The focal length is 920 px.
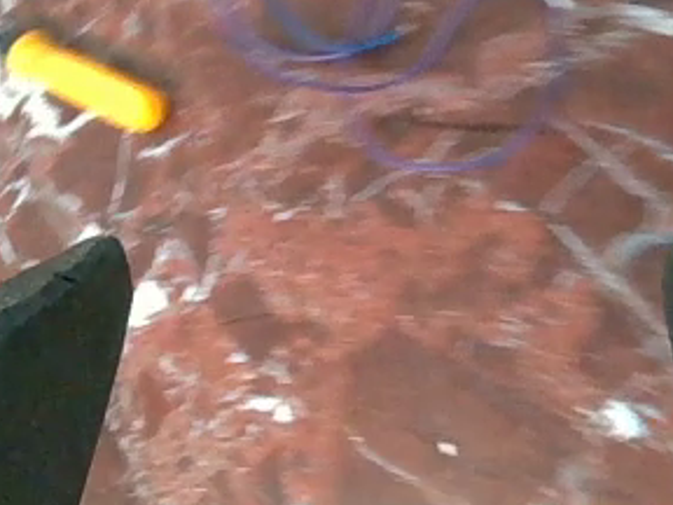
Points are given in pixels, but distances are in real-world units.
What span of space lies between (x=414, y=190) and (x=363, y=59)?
0.049 meters

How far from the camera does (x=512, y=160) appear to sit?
26.9 cm

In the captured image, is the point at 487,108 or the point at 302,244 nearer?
the point at 487,108

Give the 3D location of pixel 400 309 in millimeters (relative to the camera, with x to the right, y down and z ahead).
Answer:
(20, 17, 283)

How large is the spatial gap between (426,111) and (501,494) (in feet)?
0.378

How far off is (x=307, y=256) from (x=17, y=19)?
7.07 inches

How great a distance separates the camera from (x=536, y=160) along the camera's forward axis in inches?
10.43

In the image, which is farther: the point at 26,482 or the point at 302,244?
the point at 302,244

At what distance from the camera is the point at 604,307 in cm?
25.2

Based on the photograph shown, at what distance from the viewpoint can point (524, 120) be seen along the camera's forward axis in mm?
268

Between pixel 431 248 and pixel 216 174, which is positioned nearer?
pixel 431 248

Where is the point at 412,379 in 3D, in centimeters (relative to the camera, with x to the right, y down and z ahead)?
(2.3, 3.7, 27.9)

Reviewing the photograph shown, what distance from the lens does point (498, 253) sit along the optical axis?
269mm

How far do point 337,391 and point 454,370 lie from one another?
40 millimetres

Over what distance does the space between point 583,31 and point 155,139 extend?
16.2 cm

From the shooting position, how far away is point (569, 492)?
253 mm

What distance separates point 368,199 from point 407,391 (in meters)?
0.060

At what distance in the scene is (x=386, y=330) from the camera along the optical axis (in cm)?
28.5

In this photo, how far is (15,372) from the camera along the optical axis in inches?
4.51

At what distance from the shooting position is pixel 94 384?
143 millimetres

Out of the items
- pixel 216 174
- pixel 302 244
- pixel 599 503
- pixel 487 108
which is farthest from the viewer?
pixel 216 174

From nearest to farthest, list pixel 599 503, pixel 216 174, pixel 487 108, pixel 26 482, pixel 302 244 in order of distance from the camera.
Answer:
pixel 26 482 < pixel 599 503 < pixel 487 108 < pixel 302 244 < pixel 216 174

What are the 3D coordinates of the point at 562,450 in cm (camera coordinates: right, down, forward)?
(6.2, 5.4, 25.5)
